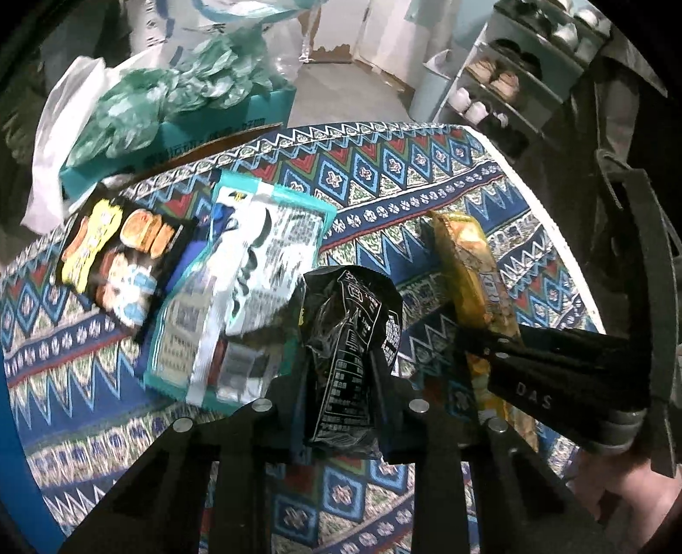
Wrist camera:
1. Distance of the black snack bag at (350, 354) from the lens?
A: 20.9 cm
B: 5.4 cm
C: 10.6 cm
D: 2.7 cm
C: 10.6 cm
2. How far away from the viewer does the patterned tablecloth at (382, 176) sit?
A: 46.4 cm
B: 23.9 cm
B: 23.9 cm
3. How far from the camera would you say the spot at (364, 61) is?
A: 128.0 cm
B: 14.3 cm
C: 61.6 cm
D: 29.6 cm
A: 128.0 cm
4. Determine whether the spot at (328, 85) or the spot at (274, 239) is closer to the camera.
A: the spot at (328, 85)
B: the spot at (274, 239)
B: the spot at (274, 239)
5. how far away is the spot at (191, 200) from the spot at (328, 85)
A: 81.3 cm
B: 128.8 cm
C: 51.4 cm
B: 128.8 cm
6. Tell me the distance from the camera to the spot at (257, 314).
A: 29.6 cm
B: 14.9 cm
B: 14.9 cm
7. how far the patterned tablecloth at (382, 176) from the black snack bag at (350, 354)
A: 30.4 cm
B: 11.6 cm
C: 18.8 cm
C: 18.8 cm
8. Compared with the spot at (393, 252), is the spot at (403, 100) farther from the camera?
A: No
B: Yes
B: Yes
